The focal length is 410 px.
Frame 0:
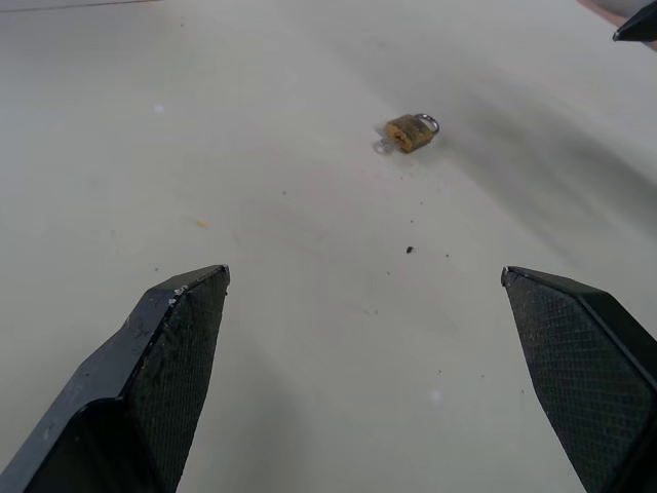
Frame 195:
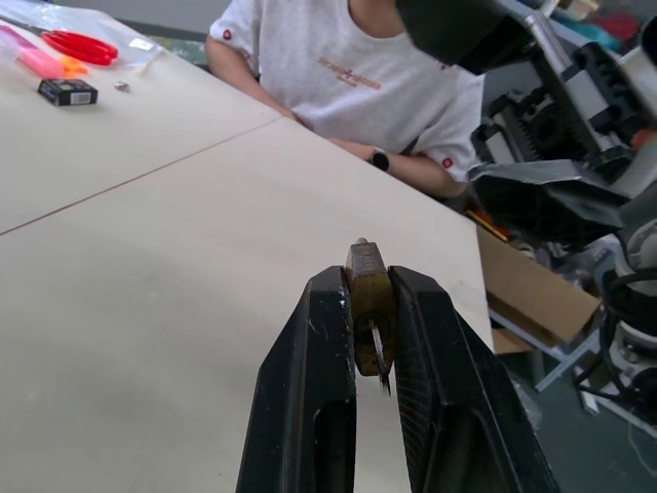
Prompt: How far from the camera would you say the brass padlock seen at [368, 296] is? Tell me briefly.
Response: Estimated at 90 millimetres.

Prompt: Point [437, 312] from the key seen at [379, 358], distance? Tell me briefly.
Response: Roughly 19 millimetres in a straight line.

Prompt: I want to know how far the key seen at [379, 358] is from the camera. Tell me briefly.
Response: Estimated at 86 millimetres.

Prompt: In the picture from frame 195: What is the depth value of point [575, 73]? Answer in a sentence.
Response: Its depth is about 131 millimetres.

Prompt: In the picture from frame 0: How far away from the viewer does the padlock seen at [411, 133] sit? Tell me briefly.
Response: 240 millimetres from the camera.

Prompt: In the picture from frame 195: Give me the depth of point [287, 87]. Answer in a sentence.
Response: I'd estimate 775 millimetres.

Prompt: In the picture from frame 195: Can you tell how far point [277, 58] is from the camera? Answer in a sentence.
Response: It's roughly 757 millimetres from the lens.

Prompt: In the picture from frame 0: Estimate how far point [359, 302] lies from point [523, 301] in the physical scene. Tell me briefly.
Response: About 81 millimetres, straight-line.

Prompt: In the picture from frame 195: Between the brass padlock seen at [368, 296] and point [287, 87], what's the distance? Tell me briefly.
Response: ~762 millimetres

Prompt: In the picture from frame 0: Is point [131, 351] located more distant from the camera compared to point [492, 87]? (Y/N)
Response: N

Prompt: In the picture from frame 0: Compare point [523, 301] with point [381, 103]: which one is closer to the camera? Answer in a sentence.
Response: Point [523, 301] is nearer.

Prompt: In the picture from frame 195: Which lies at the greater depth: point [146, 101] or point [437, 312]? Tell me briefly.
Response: Looks like point [146, 101].

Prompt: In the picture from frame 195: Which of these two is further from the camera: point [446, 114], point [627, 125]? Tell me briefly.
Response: Point [446, 114], by depth.

